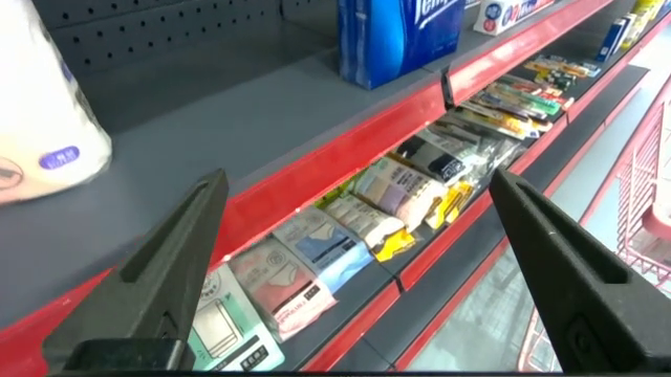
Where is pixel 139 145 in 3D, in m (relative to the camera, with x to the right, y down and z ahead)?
(-0.176, -0.045, 0.312)

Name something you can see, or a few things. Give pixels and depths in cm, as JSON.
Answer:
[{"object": "grey shelf board", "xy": [210, 115], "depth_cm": 34.0}, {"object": "blue tissue pack", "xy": [398, 38], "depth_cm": 34.5}, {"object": "white roll pack", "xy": [43, 115], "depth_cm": 23.7}]

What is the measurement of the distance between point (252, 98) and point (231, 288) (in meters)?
0.35

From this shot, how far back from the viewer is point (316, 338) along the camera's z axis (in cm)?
61.3

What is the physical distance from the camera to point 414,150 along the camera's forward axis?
2.747 ft

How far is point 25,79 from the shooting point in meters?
0.22

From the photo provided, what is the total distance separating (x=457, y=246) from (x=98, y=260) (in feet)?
3.81

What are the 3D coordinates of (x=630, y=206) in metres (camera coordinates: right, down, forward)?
(0.560, 0.023, 0.652)

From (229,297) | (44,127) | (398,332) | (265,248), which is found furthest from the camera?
(398,332)

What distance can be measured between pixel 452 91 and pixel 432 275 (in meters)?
0.85

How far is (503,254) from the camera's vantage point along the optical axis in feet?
4.40

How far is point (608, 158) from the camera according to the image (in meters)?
1.77

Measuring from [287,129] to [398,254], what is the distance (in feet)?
1.63

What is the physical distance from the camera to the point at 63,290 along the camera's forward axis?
207 millimetres

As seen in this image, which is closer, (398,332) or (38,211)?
(38,211)

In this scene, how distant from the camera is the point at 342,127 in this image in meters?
0.31

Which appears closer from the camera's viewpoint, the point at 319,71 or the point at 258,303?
the point at 319,71

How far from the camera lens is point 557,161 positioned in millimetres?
1561
